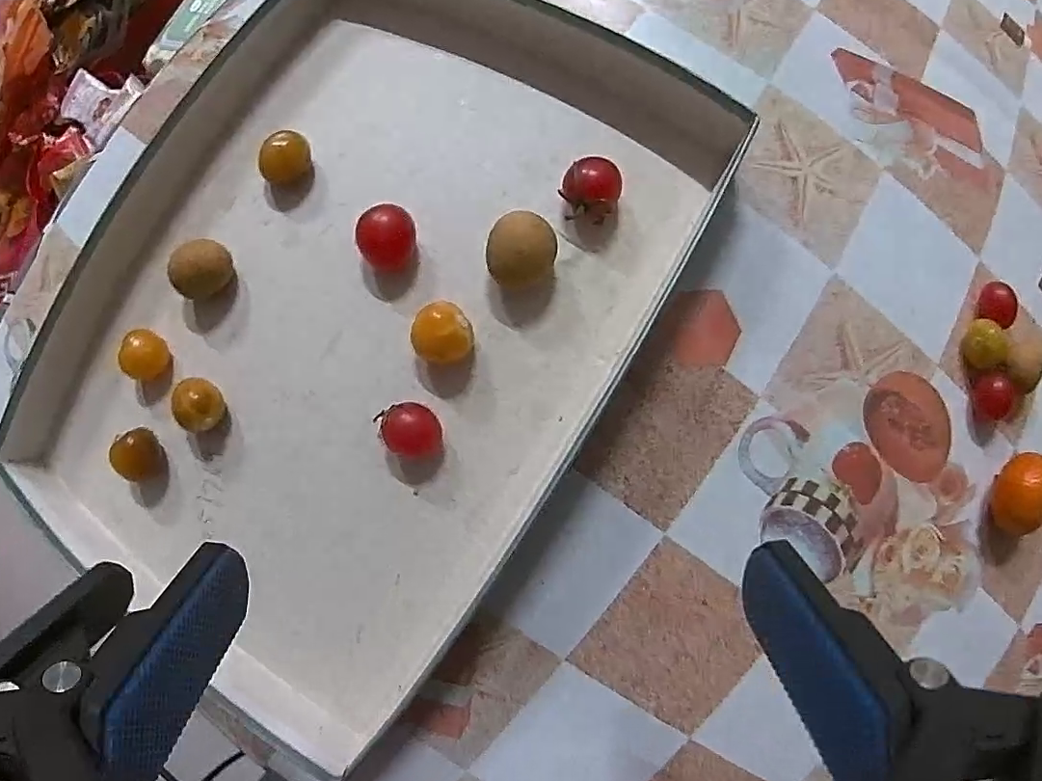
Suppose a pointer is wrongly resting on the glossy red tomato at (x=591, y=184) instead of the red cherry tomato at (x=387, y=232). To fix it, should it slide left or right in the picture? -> Left.
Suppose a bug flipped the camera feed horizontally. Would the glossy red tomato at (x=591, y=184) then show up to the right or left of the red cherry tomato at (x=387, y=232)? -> Left.
